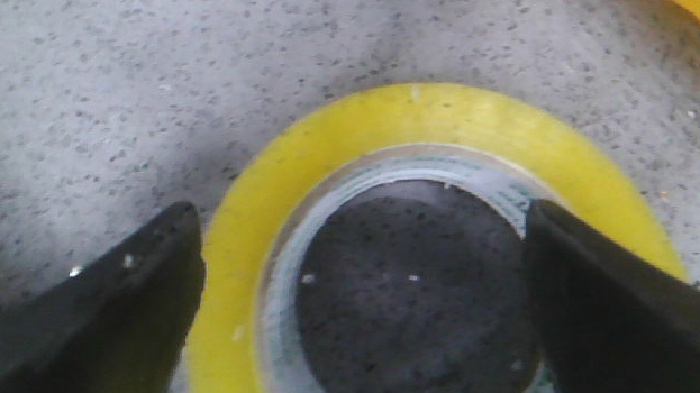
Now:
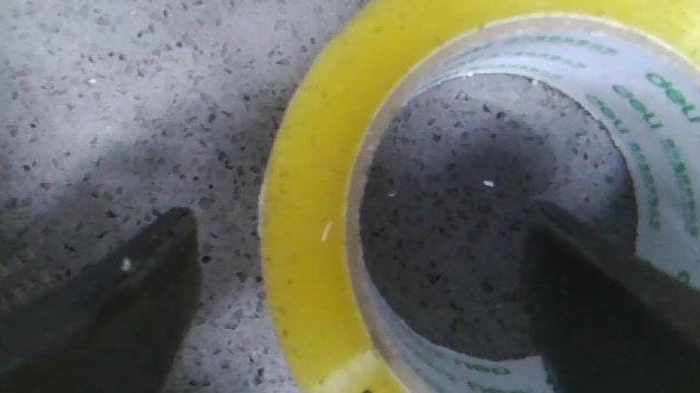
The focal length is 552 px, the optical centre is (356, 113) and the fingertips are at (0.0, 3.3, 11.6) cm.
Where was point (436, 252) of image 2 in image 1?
[369, 343]
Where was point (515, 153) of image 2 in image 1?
[435, 250]
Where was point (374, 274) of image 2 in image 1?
[315, 365]
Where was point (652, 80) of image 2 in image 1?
[514, 190]
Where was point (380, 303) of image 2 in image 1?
out of view
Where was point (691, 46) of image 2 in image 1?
[532, 164]
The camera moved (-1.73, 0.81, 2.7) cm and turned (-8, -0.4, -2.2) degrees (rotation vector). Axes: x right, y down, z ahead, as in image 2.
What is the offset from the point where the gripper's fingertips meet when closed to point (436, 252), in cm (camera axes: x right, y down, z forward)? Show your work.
Same point in image 1: (369, 343)
Lens distortion: small
Without the rotation = (369, 343) rotated by (8, 0.4, 2.2) degrees = (365, 257)
Parallax in x = 365 - 436 = -71 px
Pixels from centre = 365 - 356 = 9 px
Depth = (focal length · move right - pixels from centre · move ahead) / parallax = (552 · (-1.73) - 9 · 2.7) / (-71) = (-954.96 - 24.3) / (-71) = -979.26 / (-71) = 13.8 cm
Right of the camera = (x - centre x) · depth / focal length = (436 - 356) · 13.8 / 552 = 2.0 cm
Down from the camera = (y - centre y) · depth / focal length = (252 - 113) · 13.8 / 552 = 3.5 cm
Offset = (right, down, depth) - fingertips = (2.0, 3.5, 13.8) - (0.0, 3.3, 11.6) = (2.0, 0.2, 2.2) cm
Is that point where the fingertips would close? no
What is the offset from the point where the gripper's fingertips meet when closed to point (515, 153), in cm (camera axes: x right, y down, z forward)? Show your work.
Same point in image 1: (435, 250)
Lens distortion: small
Without the rotation = (435, 250) rotated by (8, 0.4, 2.2) degrees = (433, 173)
Parallax in x = 433 - 515 = -82 px
Pixels from centre = 433 - 356 = 77 px
Depth = (focal length · move right - pixels from centre · move ahead) / parallax = (552 · (-1.73) - 77 · 2.7) / (-82) = (-954.96 - 207.9) / (-82) = -1162.86 / (-82) = 14.2 cm
Right of the camera = (x - centre x) · depth / focal length = (515 - 356) · 14.2 / 552 = 4.1 cm
Down from the camera = (y - centre y) · depth / focal length = (153 - 113) · 14.2 / 552 = 1.0 cm
Offset = (right, down, depth) - fingertips = (4.1, 1.0, 14.2) - (0.0, 3.3, 11.6) = (4.1, -2.3, 2.6) cm
Is that point where the fingertips would close? no
